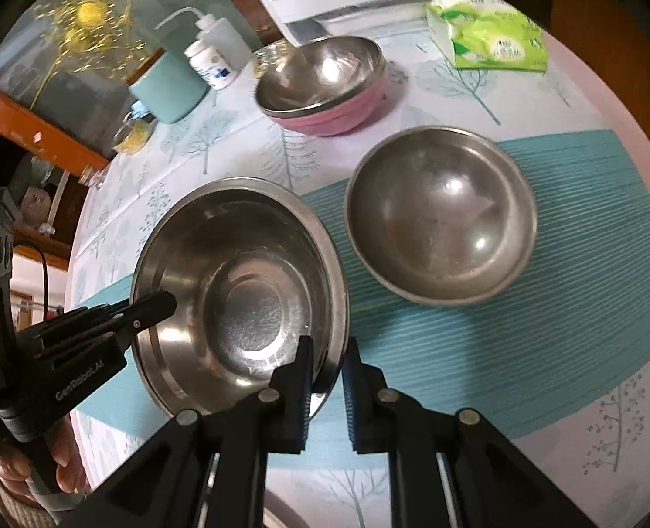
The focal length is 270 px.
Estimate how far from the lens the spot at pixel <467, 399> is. 14.3 centimetres
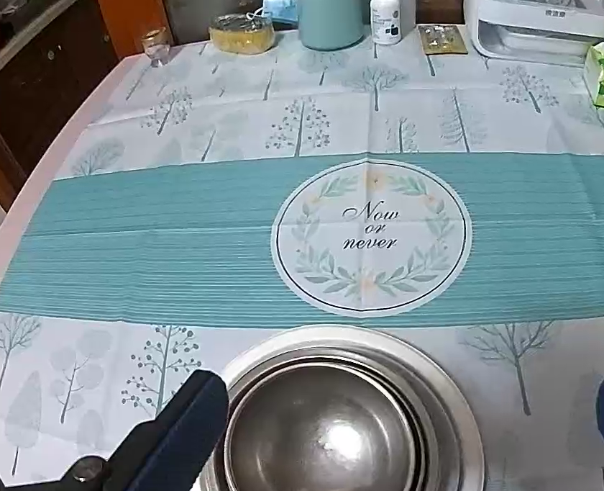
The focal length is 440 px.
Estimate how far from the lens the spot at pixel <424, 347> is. 35.4 centimetres
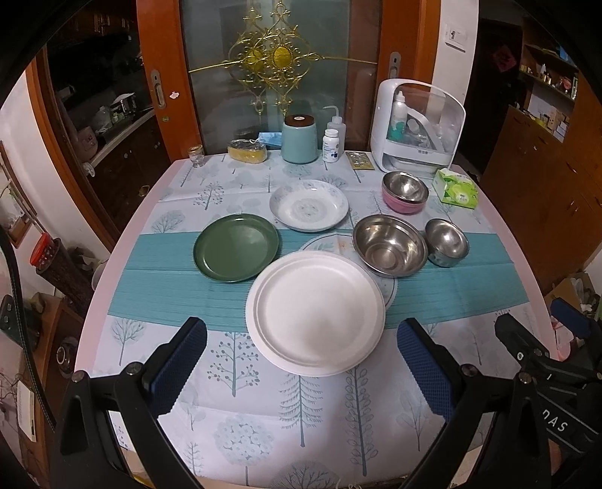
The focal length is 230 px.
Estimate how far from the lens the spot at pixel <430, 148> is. 54.5 centimetres
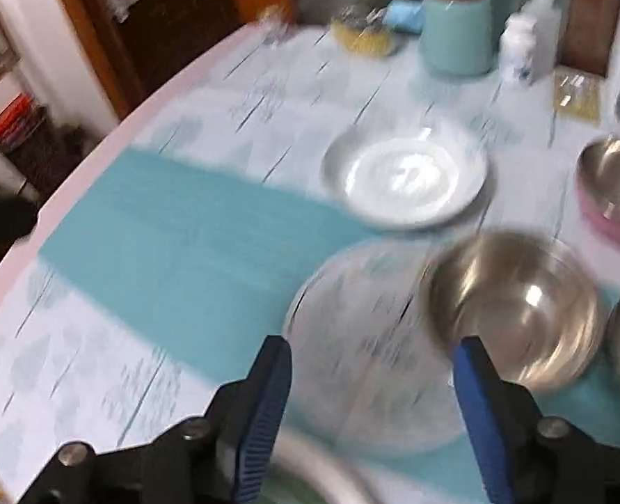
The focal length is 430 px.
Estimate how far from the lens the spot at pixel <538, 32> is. 47.1 centimetres
